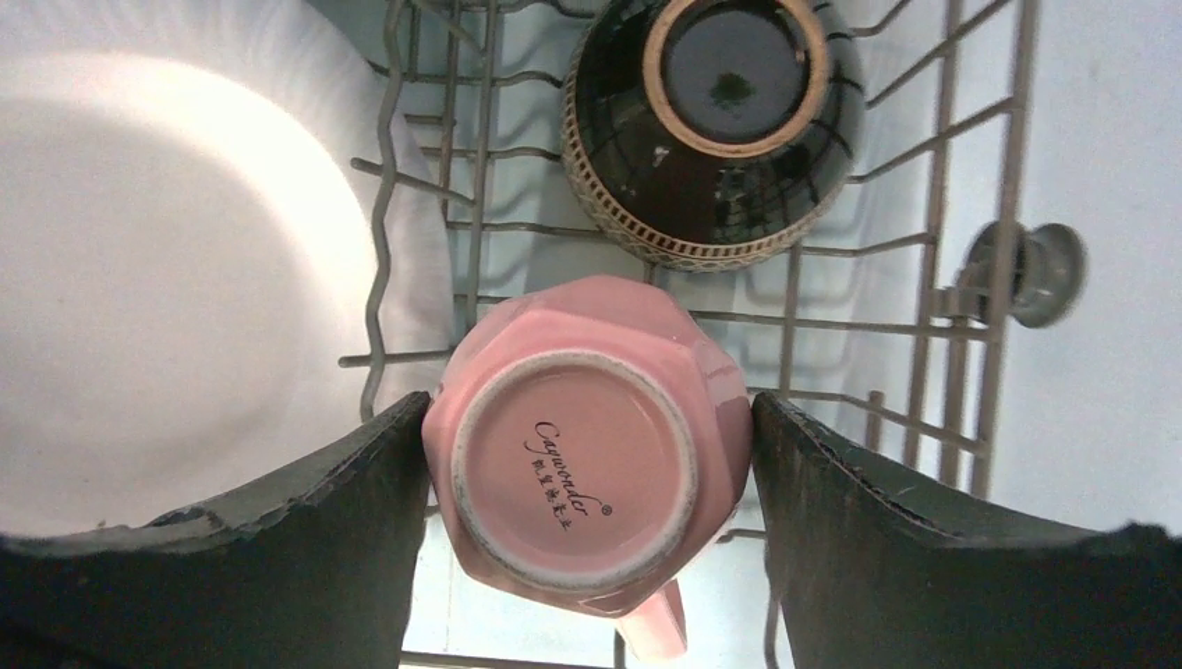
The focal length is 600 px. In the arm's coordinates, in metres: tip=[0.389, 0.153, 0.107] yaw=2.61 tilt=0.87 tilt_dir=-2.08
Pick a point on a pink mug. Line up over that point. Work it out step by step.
Pink mug: pixel (579, 462)
Where the gripper would land: (593, 407)
Error right in the image ≈ -0.001 m
Error up in the image ≈ -0.005 m
Image right, in the arm's axes = (cos(yaw), sin(yaw)) = (cos(2.61), sin(2.61)) = (-0.862, 0.507)
Image up, in the arm's axes = (-sin(yaw), cos(yaw)) = (-0.507, -0.862)
Move = error right · image right + error up · image up = -0.001 · (-0.862, 0.507) + (-0.005) · (-0.507, -0.862) = (0.003, 0.004) m
New position = tip + move = (0.389, 0.153) + (0.003, 0.004) = (0.392, 0.157) m
Length of the move = √(0.003² + 0.004²) = 0.005 m
Already lined up (within 0.02 m)? 0.005 < 0.02, so yes
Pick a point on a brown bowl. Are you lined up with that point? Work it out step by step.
Brown bowl: pixel (711, 167)
Where the gripper would land: (593, 407)
Error right in the image ≈ 0.035 m
Error up in the image ≈ 0.067 m
Image right, in the arm's axes = (cos(yaw), sin(yaw)) = (cos(2.61), sin(2.61)) = (-0.862, 0.507)
Image up, in the arm's axes = (-sin(yaw), cos(yaw)) = (-0.507, -0.862)
Move = error right · image right + error up · image up = 0.035 · (-0.862, 0.507) + 0.067 · (-0.507, -0.862) = (-0.064, -0.040) m
New position = tip + move = (0.389, 0.153) + (-0.064, -0.040) = (0.325, 0.113) m
Length of the move = √((-0.064)² + (-0.040)²) = 0.075 m
Lined up (within 0.02 m)? 0.075 ≥ 0.02, so no
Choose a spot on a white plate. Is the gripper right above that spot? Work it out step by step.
White plate: pixel (167, 279)
Where the gripper would land: (593, 407)
Error right in the image ≈ -0.113 m
Error up in the image ≈ 0.034 m
Image right, in the arm's axes = (cos(yaw), sin(yaw)) = (cos(2.61), sin(2.61)) = (-0.862, 0.507)
Image up, in the arm's axes = (-sin(yaw), cos(yaw)) = (-0.507, -0.862)
Move = error right · image right + error up · image up = -0.113 · (-0.862, 0.507) + 0.034 · (-0.507, -0.862) = (0.080, -0.087) m
New position = tip + move = (0.389, 0.153) + (0.080, -0.087) = (0.469, 0.066) m
Length of the move = √(0.080² + (-0.087)²) = 0.118 m
Lined up (within 0.02 m)? 0.118 ≥ 0.02, so no
